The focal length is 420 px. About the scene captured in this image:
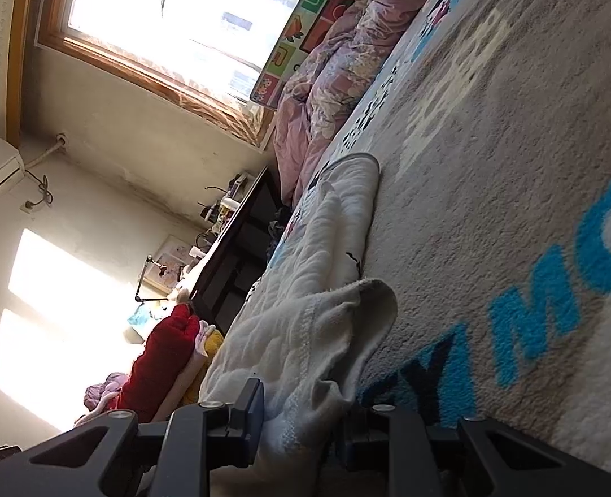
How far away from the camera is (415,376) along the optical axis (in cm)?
13.0

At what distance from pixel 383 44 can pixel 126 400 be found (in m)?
1.208

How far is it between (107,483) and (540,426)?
84 millimetres

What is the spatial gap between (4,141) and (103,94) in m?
0.757

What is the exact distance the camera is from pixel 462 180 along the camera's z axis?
0.182 meters

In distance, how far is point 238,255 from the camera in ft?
8.072

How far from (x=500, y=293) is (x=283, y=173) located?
1.746 m

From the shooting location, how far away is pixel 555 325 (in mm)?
85

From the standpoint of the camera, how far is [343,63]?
1.355 metres

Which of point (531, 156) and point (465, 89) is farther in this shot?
point (465, 89)

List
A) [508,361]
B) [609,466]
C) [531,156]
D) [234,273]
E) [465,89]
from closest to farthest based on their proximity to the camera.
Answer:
[609,466] < [508,361] < [531,156] < [465,89] < [234,273]

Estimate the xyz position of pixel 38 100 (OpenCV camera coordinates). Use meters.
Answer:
(-1.692, -0.991, 2.187)

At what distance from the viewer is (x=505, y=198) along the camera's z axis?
140 millimetres

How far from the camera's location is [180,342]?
58.5cm

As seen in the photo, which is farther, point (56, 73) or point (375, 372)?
point (56, 73)

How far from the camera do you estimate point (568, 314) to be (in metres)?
0.082

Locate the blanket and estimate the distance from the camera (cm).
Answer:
[557,191], 10.9 cm

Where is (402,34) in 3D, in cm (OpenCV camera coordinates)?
(30.1, -67.0, 116.5)

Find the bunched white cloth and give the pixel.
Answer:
(302, 315)
